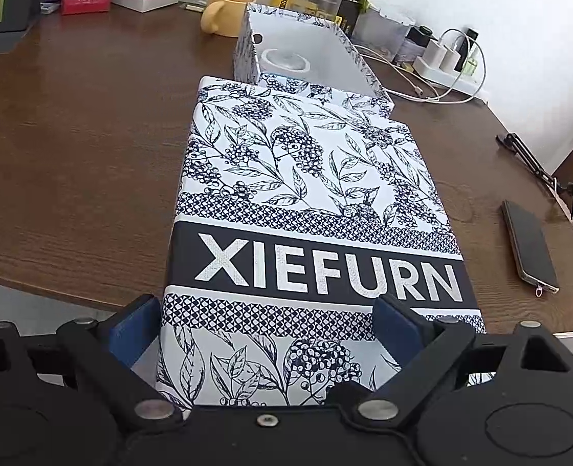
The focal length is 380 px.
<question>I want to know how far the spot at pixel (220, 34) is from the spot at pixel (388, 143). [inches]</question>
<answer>Approx. 21.7 inches.</answer>
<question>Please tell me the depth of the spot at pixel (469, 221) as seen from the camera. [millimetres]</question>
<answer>Approx. 467 millimetres.</answer>
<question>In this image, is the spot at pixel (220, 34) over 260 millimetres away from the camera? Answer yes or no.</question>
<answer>Yes.</answer>
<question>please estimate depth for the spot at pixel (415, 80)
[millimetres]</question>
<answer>Approx. 774 millimetres.</answer>
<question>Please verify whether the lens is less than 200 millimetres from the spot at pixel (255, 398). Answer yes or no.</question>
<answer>Yes.</answer>
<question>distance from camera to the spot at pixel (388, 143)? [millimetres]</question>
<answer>Approx. 240 millimetres.</answer>
